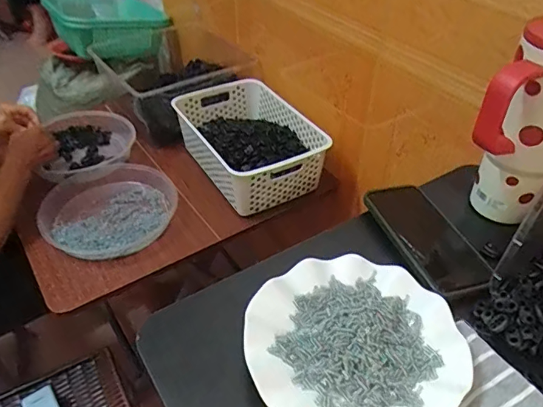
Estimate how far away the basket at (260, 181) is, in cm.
94.3
